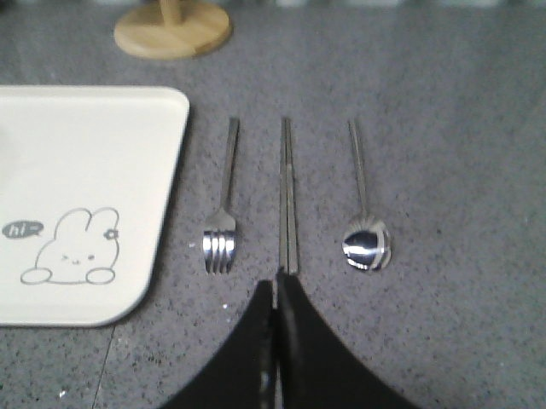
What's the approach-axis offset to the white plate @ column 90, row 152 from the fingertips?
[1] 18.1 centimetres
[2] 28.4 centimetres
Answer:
2
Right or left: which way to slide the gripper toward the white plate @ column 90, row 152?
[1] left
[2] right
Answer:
1
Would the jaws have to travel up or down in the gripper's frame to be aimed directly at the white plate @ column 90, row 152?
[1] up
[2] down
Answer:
2
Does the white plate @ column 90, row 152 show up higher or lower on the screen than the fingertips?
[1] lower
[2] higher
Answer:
2
